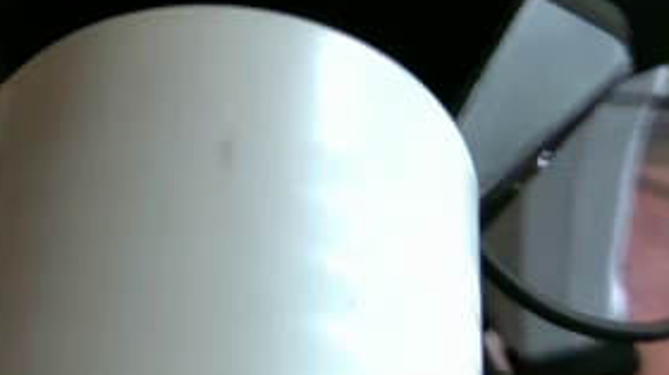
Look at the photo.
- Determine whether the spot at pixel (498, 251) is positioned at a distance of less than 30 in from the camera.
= yes
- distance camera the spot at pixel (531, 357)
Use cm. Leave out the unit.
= 41.2
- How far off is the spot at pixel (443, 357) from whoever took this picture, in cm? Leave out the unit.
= 8.4
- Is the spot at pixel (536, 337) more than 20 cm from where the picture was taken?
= yes
